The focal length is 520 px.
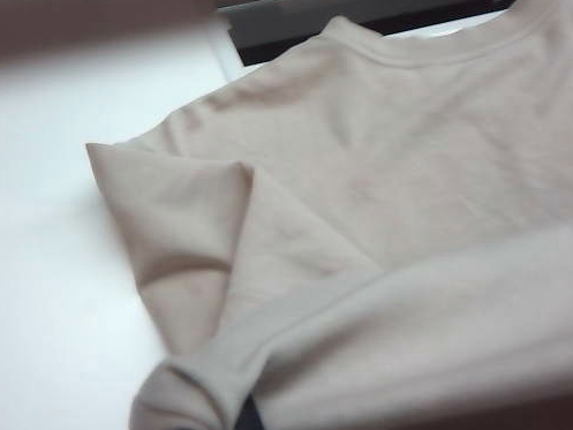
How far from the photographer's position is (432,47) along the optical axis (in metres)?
0.364

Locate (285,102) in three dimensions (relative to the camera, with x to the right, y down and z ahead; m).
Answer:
(-0.001, -0.071, 0.328)

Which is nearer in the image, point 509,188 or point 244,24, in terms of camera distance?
point 509,188

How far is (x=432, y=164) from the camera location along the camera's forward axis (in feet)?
1.039

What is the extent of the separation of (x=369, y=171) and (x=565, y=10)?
21.1cm

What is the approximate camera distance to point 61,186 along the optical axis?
28.8 cm

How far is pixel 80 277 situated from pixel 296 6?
245mm

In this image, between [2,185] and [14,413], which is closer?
[14,413]

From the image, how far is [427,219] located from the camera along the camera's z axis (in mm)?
298

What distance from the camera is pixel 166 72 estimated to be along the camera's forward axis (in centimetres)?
33.7

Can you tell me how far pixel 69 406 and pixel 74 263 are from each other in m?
0.070

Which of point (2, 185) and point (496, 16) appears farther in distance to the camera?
point (496, 16)

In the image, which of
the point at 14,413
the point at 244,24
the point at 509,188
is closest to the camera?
the point at 14,413

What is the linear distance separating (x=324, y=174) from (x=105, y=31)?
0.596 feet

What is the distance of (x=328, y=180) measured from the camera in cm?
30.4

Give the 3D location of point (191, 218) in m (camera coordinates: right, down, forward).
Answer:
(-0.050, 0.002, 0.276)

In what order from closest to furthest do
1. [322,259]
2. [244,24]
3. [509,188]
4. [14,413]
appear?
[14,413] < [322,259] < [509,188] < [244,24]

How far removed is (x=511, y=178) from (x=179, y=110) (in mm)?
204

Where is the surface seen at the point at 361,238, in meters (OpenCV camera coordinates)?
(0.041, 0.013, 0.288)

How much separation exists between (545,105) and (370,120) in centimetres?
11.9

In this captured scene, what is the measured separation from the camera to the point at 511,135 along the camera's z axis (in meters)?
0.332

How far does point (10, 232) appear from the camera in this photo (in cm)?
27.2

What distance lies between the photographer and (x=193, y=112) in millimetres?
316
